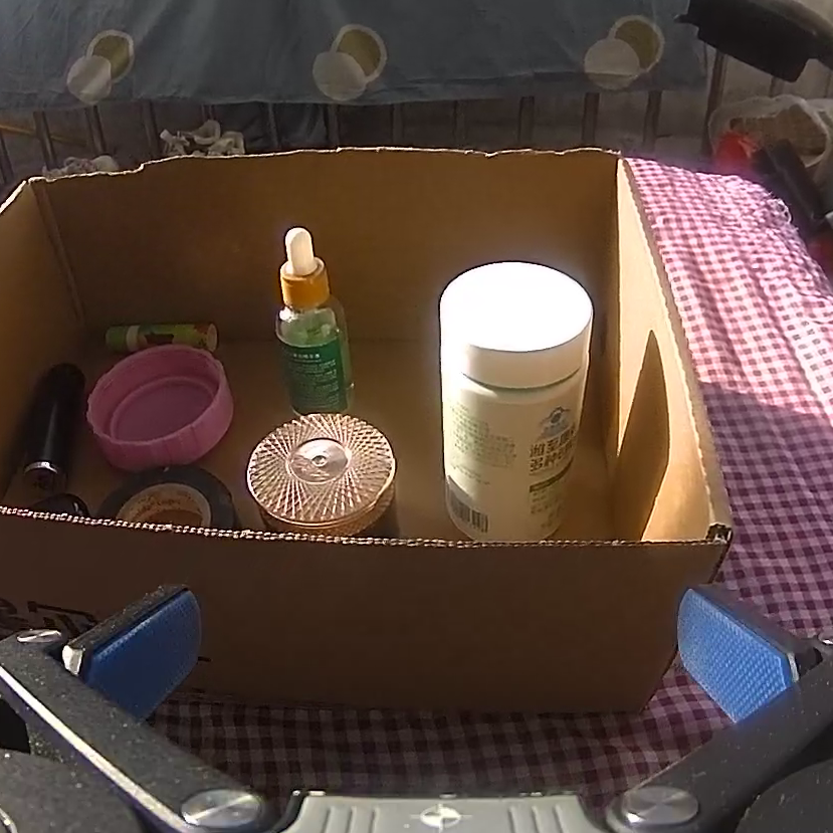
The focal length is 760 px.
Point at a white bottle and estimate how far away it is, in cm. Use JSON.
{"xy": [515, 401], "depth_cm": 23.2}
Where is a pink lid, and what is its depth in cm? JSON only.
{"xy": [162, 406], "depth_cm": 33.9}
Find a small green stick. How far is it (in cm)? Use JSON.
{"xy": [162, 336], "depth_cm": 36.8}
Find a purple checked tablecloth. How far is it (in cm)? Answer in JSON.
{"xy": [800, 431], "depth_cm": 32.9}
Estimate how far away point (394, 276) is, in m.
0.35
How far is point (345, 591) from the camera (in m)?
0.18
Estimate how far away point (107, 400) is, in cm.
33.0
